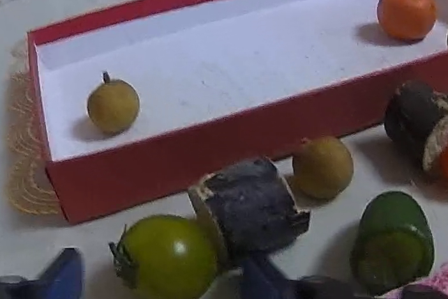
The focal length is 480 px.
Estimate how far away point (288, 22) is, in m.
0.358
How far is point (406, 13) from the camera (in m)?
0.291
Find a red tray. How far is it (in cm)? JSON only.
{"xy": [177, 156], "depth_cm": 20.3}
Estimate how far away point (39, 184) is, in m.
0.241
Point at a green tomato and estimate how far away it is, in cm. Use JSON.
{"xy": [169, 261], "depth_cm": 15.0}
